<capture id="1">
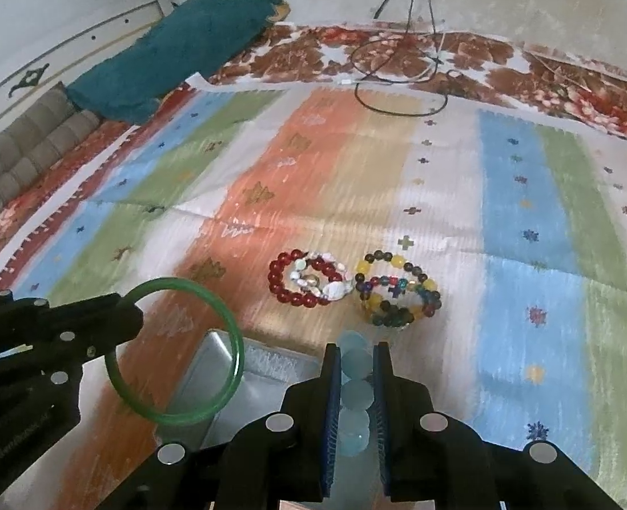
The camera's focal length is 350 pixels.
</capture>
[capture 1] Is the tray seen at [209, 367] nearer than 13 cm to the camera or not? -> No
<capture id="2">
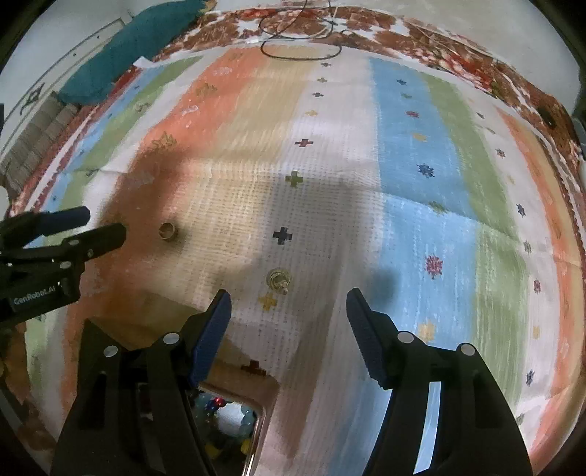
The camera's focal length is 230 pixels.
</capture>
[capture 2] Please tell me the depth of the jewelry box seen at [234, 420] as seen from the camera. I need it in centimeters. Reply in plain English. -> Roughly 12.8 cm from the viewpoint.
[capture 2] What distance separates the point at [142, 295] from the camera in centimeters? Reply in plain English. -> The depth is 17.2 cm.
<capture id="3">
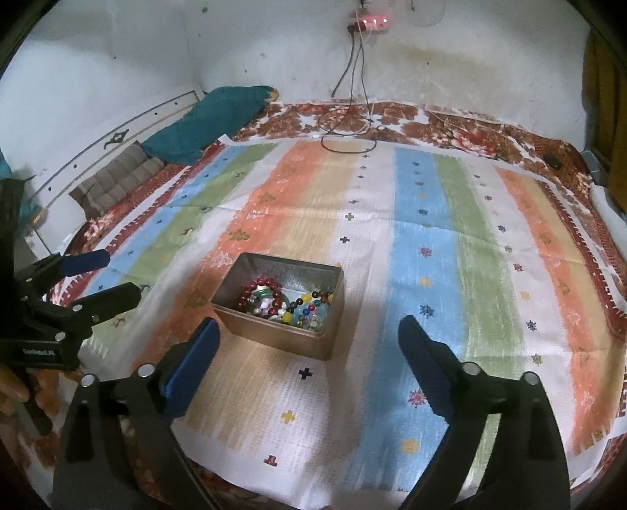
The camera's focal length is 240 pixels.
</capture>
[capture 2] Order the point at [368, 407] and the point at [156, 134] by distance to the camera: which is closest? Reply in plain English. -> Looks like the point at [368, 407].
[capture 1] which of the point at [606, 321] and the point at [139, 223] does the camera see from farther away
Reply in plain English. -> My answer is the point at [139, 223].
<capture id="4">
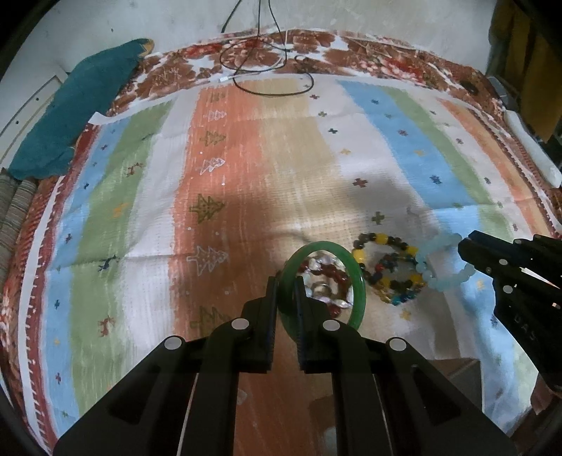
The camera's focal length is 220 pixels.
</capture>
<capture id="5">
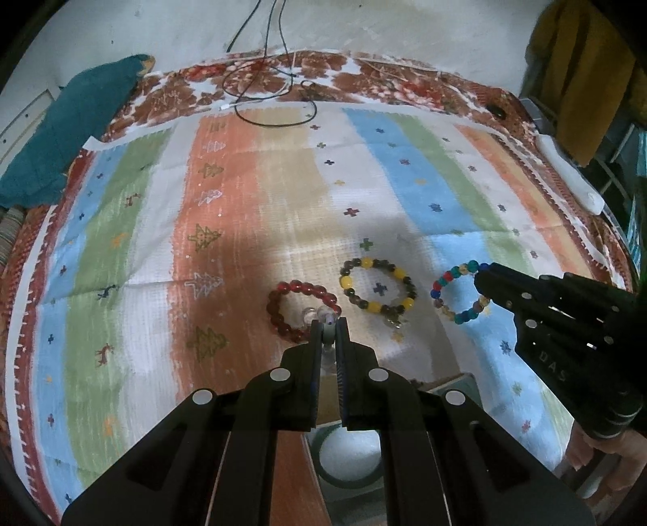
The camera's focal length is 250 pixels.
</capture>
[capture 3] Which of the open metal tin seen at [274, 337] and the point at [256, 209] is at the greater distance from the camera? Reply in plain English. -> Looks like the point at [256, 209].
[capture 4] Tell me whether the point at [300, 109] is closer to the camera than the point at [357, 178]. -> No
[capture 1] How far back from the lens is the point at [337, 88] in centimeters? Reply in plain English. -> Approximately 64.2 cm.
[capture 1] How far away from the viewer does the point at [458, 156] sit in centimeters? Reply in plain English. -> About 45.8 cm.
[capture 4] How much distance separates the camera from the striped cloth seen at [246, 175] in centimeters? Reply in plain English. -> I'd estimate 26.3 cm.
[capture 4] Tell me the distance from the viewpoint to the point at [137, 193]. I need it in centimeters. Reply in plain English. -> It's roughly 25.2 cm from the lens.
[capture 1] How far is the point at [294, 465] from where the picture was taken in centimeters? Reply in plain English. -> 6.7 cm from the camera.
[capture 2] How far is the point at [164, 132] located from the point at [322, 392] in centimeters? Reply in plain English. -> Somewhere around 35.5 cm.
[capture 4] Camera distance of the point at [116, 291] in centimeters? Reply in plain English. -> That's 18.3 cm.
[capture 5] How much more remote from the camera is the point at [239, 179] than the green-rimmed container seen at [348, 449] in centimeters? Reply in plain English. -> My estimate is 15.4 cm.
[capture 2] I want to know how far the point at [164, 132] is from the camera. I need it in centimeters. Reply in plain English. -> 25.7 cm from the camera.
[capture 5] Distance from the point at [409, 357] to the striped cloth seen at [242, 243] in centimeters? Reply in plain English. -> Approximately 22.4 cm.
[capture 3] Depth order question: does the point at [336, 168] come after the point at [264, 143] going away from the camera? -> No
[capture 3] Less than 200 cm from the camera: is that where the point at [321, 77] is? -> Yes
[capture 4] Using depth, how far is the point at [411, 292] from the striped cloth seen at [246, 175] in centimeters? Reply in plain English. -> It's about 23.7 cm.
